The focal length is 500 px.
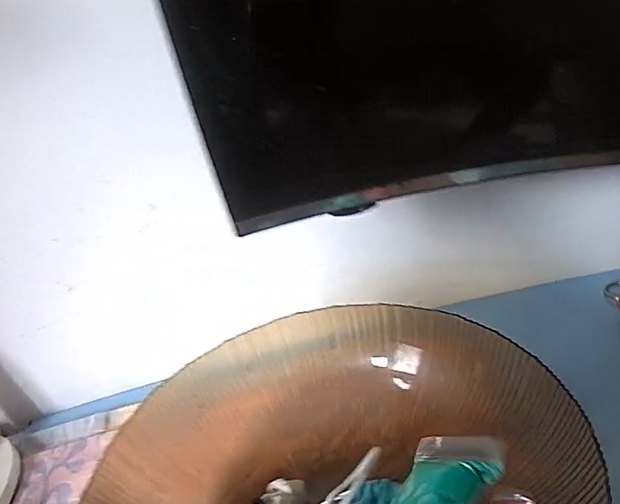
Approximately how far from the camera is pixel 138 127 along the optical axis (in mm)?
334

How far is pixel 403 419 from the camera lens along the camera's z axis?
293 mm

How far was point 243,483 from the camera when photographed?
0.962 ft

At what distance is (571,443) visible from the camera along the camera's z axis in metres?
0.190

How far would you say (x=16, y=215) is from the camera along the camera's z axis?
1.159ft

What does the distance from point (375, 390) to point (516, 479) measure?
0.110 meters

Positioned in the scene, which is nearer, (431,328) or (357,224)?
(431,328)

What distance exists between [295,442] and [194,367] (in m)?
0.082

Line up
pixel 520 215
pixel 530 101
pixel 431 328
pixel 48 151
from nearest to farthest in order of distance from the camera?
pixel 530 101
pixel 431 328
pixel 48 151
pixel 520 215

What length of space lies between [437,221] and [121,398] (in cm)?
32.1

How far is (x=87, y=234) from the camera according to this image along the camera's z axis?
368mm

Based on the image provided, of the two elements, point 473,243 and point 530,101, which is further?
point 473,243

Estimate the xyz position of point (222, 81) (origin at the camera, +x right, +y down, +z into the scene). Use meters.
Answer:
(-0.042, -0.083, 0.227)

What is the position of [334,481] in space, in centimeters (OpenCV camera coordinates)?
(1.4, 14.0, 28.4)

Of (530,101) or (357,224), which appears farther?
(357,224)

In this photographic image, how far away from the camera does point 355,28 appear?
21.6 centimetres

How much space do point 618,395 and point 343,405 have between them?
7.61 inches

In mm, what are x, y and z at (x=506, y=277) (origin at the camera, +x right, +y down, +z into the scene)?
(166, 17, 405)

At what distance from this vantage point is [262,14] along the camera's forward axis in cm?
21.2

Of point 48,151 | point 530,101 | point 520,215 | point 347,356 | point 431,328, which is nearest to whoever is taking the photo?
point 530,101

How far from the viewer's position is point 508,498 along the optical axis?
20.8cm

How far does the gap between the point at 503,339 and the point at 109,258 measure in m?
0.297

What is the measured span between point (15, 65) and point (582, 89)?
1.171 ft
